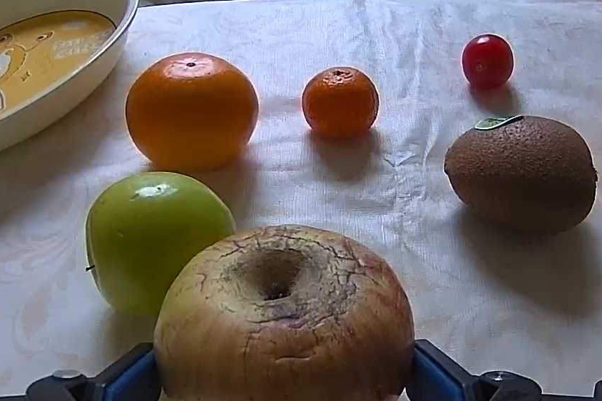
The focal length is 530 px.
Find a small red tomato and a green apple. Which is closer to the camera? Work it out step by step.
Small red tomato: pixel (487, 59), depth: about 25.0 cm
Green apple: pixel (150, 223), depth: about 16.6 cm
Comparison: 16.6 < 25.0
Closer to the camera: green apple
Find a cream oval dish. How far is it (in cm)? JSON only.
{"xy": [11, 62], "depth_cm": 31.9}
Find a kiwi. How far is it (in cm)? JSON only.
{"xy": [523, 172], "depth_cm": 18.4}
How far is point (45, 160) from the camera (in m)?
0.257
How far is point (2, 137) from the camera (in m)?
0.241
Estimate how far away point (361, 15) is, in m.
0.317
